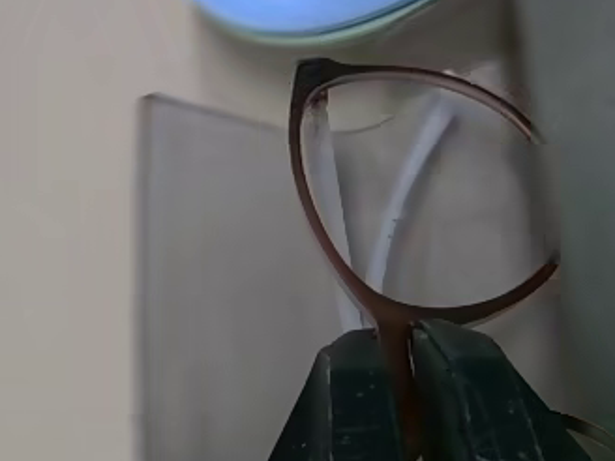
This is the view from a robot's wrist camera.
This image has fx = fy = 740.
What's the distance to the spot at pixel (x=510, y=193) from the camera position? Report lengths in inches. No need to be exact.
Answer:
about 5 in
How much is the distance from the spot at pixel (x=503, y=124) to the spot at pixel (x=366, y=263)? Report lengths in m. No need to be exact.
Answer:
about 0.04 m
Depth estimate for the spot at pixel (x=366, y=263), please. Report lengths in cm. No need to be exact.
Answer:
about 14 cm
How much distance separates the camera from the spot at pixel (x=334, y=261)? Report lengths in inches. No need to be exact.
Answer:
about 5 in
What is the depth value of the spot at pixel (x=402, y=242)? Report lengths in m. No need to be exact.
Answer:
about 0.14 m
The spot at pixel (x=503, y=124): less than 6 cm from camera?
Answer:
no
